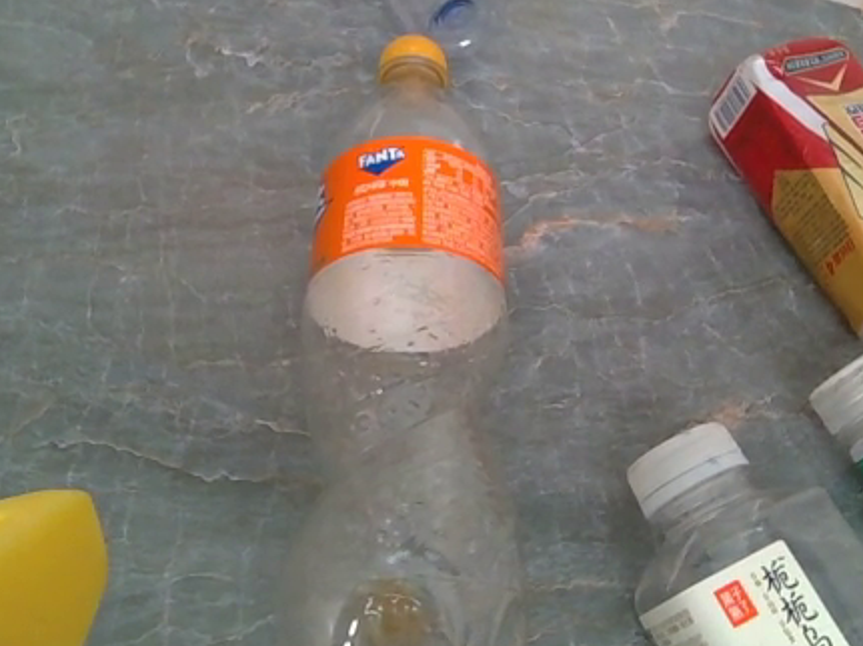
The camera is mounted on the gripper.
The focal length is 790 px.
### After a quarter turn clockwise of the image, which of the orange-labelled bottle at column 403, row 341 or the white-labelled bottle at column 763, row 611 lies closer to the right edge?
the orange-labelled bottle

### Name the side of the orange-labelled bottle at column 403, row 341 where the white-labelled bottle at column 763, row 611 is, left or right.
right

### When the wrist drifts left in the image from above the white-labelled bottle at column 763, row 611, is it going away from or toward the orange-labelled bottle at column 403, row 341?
toward

